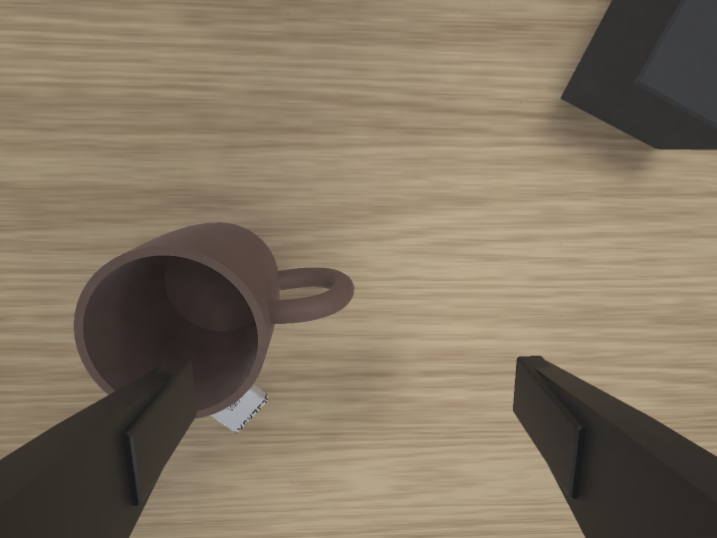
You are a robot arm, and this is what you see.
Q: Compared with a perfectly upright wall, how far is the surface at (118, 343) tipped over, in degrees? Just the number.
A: 1
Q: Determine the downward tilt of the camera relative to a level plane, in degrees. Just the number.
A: 74
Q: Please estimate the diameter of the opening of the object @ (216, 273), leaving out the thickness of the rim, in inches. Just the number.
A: 2.5
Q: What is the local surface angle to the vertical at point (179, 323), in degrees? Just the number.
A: 7
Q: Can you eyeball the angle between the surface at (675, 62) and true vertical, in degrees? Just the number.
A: 90
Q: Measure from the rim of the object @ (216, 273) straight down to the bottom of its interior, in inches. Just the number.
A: 2.8
